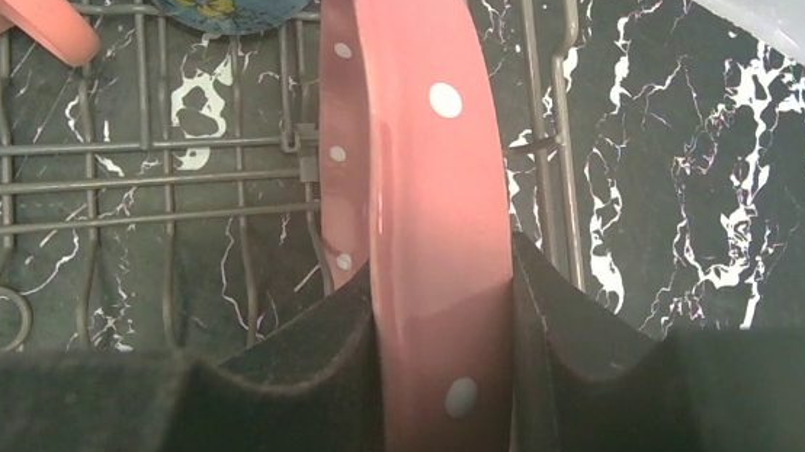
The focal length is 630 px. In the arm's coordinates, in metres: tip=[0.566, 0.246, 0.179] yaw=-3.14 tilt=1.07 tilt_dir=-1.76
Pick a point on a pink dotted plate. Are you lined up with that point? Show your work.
Pink dotted plate: at (411, 154)
Spot straight below the gripper: (432, 236)
Gap right in the image ≈ -0.018 m
Gap up in the image ≈ 0.011 m
Image right, in the arm's axes = (cos(yaw), sin(yaw)) = (cos(-3.14), sin(-3.14)) = (-1.000, -0.002)
Image up, in the arm's axes = (-sin(yaw), cos(yaw)) = (0.002, -1.000)
Move = gap right * image right + gap up * image up = -0.018 * (-1.000, -0.002) + 0.011 * (0.002, -1.000) = (0.018, -0.011) m
Goal = tip + move = (0.566, 0.246) + (0.018, -0.011) = (0.584, 0.235) m
Distance to move = sqrt(0.018^2 + (-0.011)^2) = 0.021 m
Lined up (within 0.02 m)? 0.021 >= 0.02, so no
